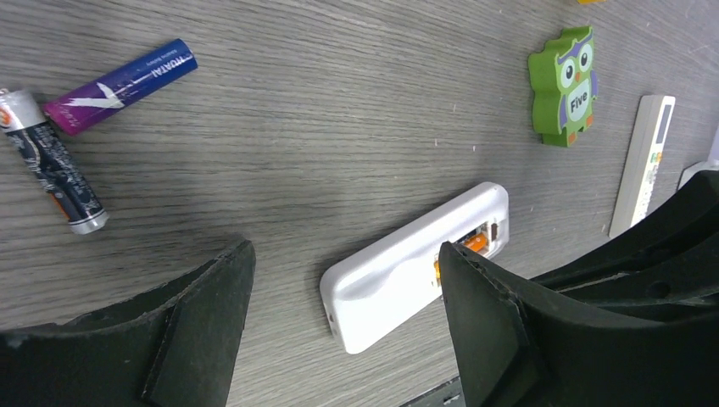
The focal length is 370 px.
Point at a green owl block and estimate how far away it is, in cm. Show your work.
Position in the image: (565, 86)
Edge pixels: (559, 36), (566, 146)
Apparent span = sqrt((566 - 559)^2 + (146 - 36)^2) = 110 px
Physical span: about 7.3 cm
Depth = focal length * physical span / apparent span = 370 * 7.3 / 110 = 24.6 cm
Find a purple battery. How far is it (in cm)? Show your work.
Position in the image: (119, 86)
Edge pixels: (55, 122), (191, 53)
Apparent span = sqrt((191 - 55)^2 + (122 - 53)^2) = 153 px
Physical span: about 4.3 cm
Depth = focal length * physical span / apparent span = 370 * 4.3 / 153 = 10.4 cm
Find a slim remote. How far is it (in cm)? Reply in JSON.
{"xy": [643, 160], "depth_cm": 36.0}
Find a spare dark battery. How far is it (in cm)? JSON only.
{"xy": [52, 165], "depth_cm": 10.2}
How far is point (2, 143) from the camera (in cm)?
10.2
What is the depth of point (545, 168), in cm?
28.0
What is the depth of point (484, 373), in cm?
10.2
